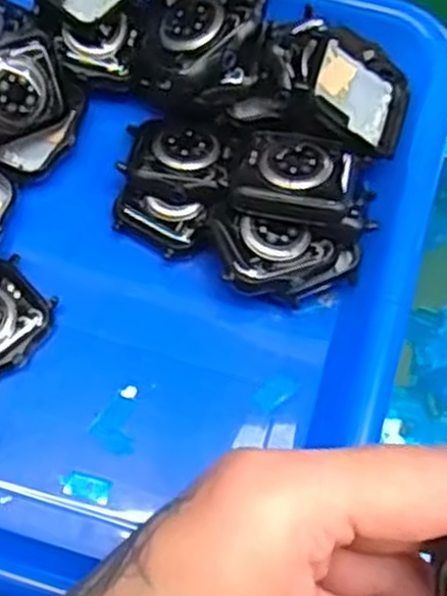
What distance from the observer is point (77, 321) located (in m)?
0.296

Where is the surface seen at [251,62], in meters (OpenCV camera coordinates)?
(0.010, -0.085, 0.304)

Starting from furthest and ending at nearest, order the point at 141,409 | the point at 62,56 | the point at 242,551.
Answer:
the point at 62,56
the point at 141,409
the point at 242,551

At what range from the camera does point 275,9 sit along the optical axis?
12.61 inches

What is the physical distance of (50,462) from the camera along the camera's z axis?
10.83 inches

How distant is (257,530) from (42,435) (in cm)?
13.5

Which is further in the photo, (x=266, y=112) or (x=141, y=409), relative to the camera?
(x=266, y=112)

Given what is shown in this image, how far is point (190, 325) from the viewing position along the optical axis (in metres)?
0.297

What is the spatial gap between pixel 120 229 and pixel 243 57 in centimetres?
7.6

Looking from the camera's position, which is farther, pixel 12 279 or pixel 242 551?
pixel 12 279

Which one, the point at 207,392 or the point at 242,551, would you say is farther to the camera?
the point at 207,392

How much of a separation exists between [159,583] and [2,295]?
149 millimetres

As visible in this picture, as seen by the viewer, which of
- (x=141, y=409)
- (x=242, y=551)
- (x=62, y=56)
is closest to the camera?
(x=242, y=551)

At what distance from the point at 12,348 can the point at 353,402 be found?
11.9 cm

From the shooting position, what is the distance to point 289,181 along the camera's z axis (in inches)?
11.25

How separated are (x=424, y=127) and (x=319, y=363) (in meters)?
0.095

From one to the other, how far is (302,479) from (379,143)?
17.7cm

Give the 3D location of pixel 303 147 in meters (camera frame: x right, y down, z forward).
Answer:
(0.028, -0.053, 0.296)

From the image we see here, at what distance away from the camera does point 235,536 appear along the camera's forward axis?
165mm

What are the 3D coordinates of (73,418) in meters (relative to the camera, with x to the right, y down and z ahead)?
(-0.053, 0.043, 0.282)

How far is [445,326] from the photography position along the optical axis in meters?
0.308

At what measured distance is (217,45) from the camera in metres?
0.297

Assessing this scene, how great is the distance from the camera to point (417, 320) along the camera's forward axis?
1.012ft
